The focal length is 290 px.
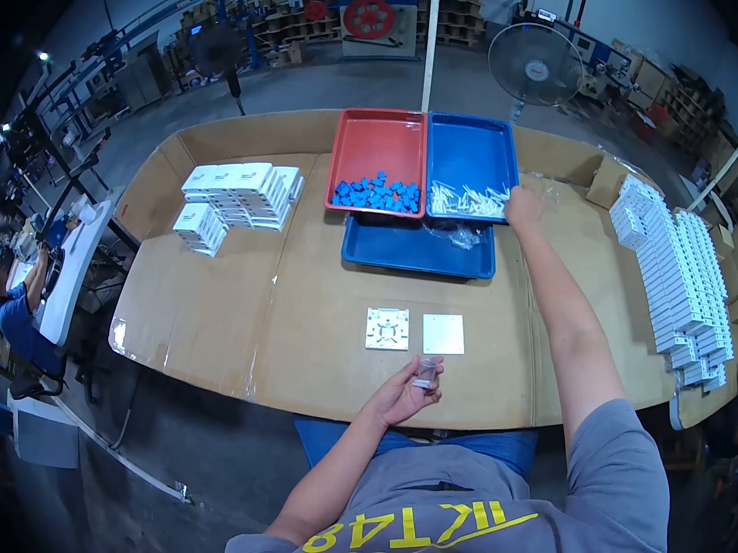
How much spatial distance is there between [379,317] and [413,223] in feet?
0.842

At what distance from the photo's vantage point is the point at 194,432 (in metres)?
1.093

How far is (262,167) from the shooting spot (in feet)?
1.994

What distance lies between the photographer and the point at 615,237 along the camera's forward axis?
2.170 ft

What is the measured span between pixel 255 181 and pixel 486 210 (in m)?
0.550

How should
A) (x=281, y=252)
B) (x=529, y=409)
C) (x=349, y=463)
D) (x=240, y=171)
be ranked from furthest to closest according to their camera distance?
(x=281, y=252)
(x=240, y=171)
(x=529, y=409)
(x=349, y=463)

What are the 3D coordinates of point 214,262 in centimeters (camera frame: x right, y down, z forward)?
(-41.6, -3.9, 68.8)

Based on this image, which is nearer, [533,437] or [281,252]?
[533,437]

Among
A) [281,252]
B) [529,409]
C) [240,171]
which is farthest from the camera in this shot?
[281,252]

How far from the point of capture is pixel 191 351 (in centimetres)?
58.1

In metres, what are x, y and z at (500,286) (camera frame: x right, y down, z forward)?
(0.309, 0.023, 0.619)

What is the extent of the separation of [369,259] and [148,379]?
4.848ft

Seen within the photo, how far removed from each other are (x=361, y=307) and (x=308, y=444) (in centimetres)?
33.0

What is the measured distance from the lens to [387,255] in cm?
65.1

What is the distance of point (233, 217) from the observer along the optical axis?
698 mm

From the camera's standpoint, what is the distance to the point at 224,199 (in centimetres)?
63.6

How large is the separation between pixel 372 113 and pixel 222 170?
1.426ft

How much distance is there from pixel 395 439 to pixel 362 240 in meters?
0.460

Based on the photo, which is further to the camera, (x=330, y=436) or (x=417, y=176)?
(x=417, y=176)

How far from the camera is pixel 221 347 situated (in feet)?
1.912

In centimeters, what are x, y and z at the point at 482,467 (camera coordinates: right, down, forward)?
(18.6, 32.1, 36.9)

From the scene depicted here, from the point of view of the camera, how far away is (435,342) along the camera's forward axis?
56.5 cm
